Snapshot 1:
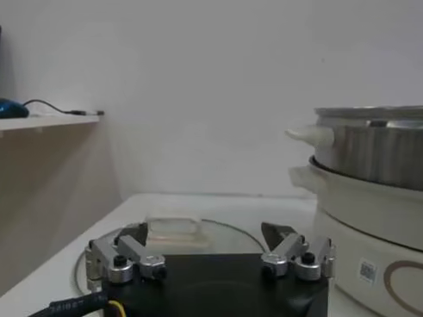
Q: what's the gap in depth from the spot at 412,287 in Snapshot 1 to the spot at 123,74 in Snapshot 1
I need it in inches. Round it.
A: The spot at 123,74 in Snapshot 1 is 18 inches farther back.
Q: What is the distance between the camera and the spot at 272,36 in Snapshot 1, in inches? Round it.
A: I'd say 27 inches.
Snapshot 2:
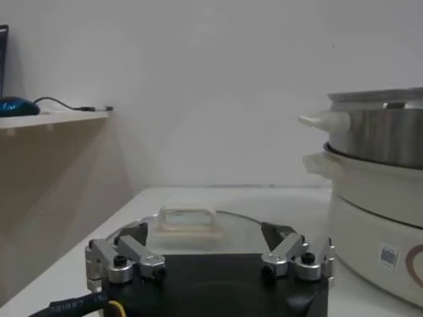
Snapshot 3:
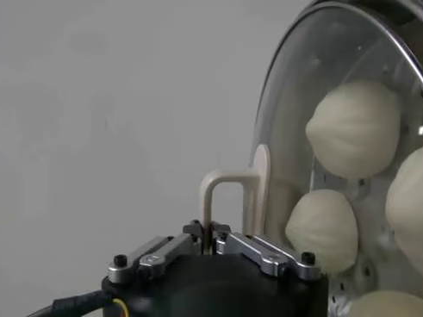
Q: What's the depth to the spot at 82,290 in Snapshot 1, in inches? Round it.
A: I'd say 14 inches.
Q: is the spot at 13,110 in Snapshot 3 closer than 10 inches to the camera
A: No.
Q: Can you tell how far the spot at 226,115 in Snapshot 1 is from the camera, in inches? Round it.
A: It's roughly 28 inches from the lens.
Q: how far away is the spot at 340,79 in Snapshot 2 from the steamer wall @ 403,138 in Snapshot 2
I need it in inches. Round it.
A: About 18 inches, straight-line.
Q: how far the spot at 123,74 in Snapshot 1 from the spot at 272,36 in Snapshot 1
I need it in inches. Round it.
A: 15 inches
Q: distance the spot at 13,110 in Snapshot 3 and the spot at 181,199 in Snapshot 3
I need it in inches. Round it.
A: Roughly 14 inches in a straight line.
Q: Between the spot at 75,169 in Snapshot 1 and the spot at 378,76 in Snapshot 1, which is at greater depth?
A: The spot at 75,169 in Snapshot 1 is further away.
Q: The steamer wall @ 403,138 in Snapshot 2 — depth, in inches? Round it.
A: It's 11 inches away.
